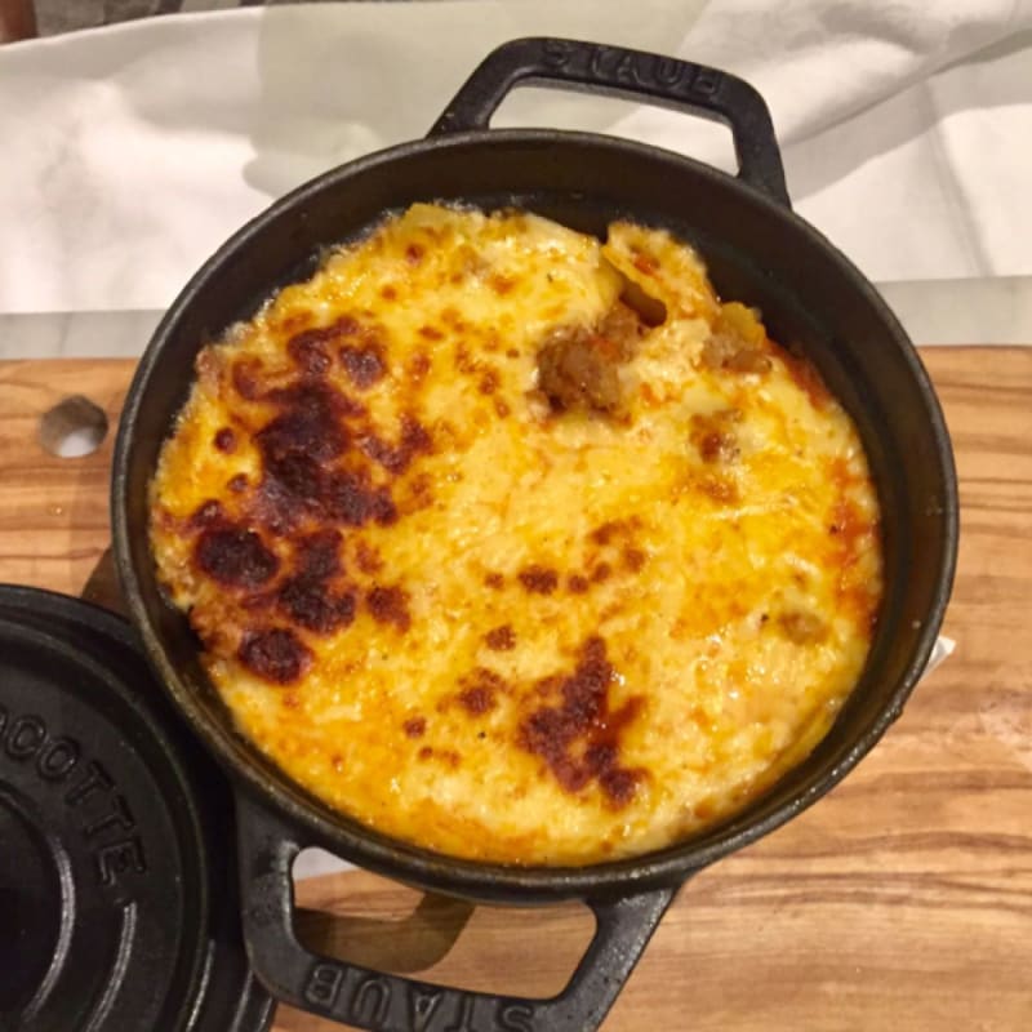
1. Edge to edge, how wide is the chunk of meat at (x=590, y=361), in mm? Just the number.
16
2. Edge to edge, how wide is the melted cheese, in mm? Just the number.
126
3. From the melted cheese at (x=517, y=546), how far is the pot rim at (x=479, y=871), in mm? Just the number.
60
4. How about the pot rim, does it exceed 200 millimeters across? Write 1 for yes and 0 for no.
0
